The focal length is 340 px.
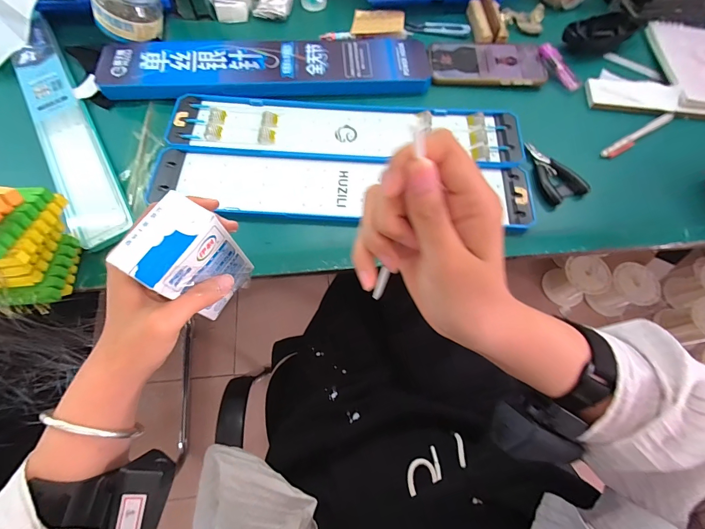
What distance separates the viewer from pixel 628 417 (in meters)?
0.224

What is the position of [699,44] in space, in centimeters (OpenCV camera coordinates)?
(56.2, -35.7, 54.1)

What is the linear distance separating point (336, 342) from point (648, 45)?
70.1 centimetres

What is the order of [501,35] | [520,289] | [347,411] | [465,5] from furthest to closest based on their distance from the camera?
[520,289]
[465,5]
[501,35]
[347,411]

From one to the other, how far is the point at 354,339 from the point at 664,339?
33.4cm

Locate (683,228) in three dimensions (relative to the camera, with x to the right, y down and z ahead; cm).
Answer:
(40.0, -4.4, 40.5)

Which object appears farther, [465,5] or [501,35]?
[465,5]

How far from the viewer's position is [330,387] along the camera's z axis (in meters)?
0.466

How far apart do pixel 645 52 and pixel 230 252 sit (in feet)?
2.367

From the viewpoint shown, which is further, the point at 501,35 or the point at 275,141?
the point at 501,35

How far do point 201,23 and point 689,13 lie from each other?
31.85 inches

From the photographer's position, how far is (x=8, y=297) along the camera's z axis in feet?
1.043

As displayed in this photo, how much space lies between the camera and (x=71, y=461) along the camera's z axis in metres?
0.234

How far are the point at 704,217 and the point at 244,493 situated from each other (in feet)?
2.087

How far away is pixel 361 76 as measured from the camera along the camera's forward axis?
468 millimetres

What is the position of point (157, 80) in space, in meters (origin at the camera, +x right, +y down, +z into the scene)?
(-0.263, -0.249, 0.457)

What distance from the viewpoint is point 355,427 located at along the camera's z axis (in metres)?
0.443

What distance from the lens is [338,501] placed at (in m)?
0.369

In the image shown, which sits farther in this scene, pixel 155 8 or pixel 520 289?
pixel 520 289

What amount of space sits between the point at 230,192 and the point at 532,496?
465 mm

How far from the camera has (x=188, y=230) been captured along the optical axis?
232 mm

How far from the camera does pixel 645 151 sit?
43.8 cm

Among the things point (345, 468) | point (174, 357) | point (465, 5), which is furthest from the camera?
point (174, 357)
